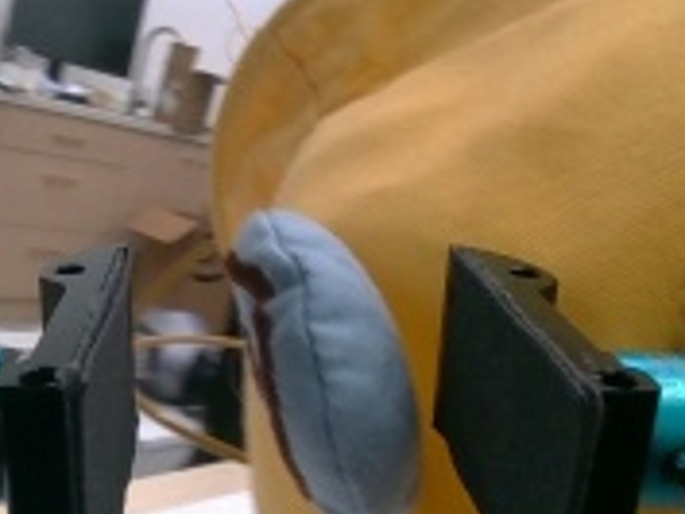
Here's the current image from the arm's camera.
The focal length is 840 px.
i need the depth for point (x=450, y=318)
114 millimetres
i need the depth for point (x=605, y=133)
118 millimetres
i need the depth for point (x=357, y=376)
121 millimetres
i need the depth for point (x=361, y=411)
122 millimetres
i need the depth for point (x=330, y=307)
127 millimetres
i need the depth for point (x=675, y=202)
106 millimetres
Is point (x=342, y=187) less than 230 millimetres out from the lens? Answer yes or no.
Yes
